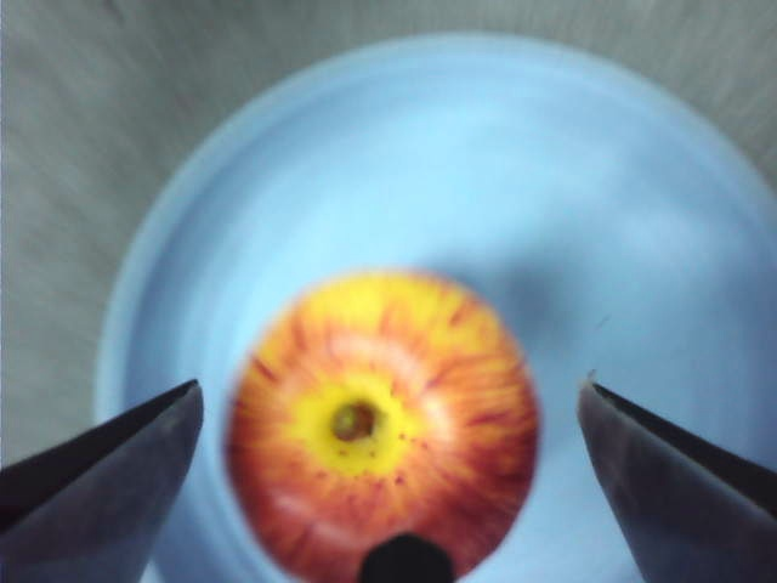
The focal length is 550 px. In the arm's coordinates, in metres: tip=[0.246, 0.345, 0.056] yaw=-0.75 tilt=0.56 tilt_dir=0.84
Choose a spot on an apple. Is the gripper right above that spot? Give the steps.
Apple: pixel (380, 436)
Spot straight below the gripper: (397, 395)
Error right in the image ≈ -0.003 m
Error up in the image ≈ -0.008 m
Image right, in the arm's axes = (cos(yaw), sin(yaw)) = (cos(-0.75), sin(-0.75)) = (0.732, -0.682)
Image up, in the arm's axes = (-sin(yaw), cos(yaw)) = (0.682, 0.732)
Move = error right * image right + error up * image up = -0.003 * (0.732, -0.682) + (-0.008) * (0.682, 0.732) = (-0.008, -0.004) m
New position = tip + move = (0.246, 0.345) + (-0.008, -0.004) = (0.238, 0.341) m
Distance to move = sqrt((-0.008)^2 + (-0.004)^2) = 0.009 m
Lined up (within 0.02 m)? 0.009 < 0.02, so yes
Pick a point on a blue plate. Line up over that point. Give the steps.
Blue plate: pixel (533, 171)
Spot straight below the gripper: (397, 395)
Error right in the image ≈ 0.044 m
Error up in the image ≈ 0.072 m
Image right, in the arm's axes = (cos(yaw), sin(yaw)) = (cos(-0.75), sin(-0.75)) = (0.732, -0.682)
Image up, in the arm's axes = (-sin(yaw), cos(yaw)) = (0.682, 0.732)
Move = error right * image right + error up * image up = 0.044 * (0.732, -0.682) + 0.072 * (0.682, 0.732) = (0.081, 0.023) m
New position = tip + move = (0.246, 0.345) + (0.081, 0.023) = (0.327, 0.368) m
Distance to move = sqrt(0.081^2 + 0.023^2) = 0.084 m
Lined up before moving (within 0.02 m)? 0.084 >= 0.02, so no
